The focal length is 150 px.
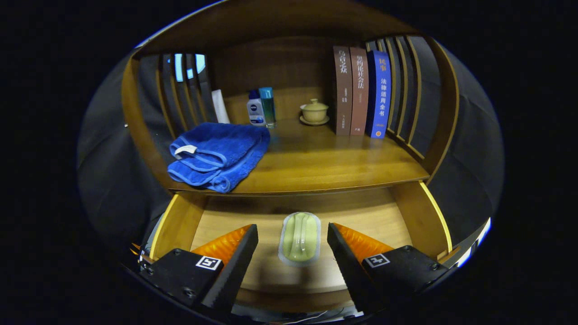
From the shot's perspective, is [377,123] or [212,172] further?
[377,123]

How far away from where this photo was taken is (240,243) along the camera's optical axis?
9.8 cm

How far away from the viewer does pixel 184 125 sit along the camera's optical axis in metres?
0.27

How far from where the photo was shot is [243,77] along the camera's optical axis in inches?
14.55

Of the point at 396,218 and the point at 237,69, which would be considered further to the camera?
the point at 237,69

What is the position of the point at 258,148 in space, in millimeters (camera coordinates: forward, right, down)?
(289, -68, -47)

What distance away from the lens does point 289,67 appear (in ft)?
1.15

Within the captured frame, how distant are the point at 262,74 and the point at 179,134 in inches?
12.44

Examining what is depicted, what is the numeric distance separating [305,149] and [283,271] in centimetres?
27.9

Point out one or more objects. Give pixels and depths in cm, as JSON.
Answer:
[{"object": "small white-and-blue bottle", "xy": [256, 109], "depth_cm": 39.8}, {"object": "countertop", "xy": [325, 167], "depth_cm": 24.9}, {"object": "folded blue towel", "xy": [219, 156], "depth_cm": 20.9}, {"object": "saucer", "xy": [315, 123], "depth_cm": 39.3}, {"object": "drawer", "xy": [406, 212], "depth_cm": 23.8}]

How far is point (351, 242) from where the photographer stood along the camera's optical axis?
9.8 centimetres

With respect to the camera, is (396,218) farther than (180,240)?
Yes

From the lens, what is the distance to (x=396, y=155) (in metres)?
0.26

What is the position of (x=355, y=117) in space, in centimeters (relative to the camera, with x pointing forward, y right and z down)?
(31.0, 14.9, -14.1)

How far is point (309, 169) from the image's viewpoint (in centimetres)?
24.6

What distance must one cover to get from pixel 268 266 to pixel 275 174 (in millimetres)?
197

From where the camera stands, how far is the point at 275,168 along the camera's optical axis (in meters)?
0.26

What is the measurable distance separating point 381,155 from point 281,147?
21.4cm
